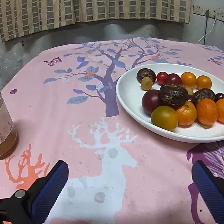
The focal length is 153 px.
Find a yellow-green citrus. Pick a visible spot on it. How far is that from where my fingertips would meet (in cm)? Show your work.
Where the fingertips would meet: at (129, 159), depth ~ 13.1 cm
Yellow-green citrus: at (164, 117), depth ~ 19.9 cm
Ahead = object depth - fingertip depth = 19.9 - 13.1 = 6.8 cm
Right of the fingertips ~ 4.7 cm
Down from the fingertips ~ -3.8 cm
Distance = sqrt(ahead**2 + right**2 + down**2) = sqrt(6.8**2 + 4.7**2 + (-3.8)**2) = 9.1 cm
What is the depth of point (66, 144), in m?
0.211
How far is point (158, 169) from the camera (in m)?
0.186
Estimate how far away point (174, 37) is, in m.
1.030
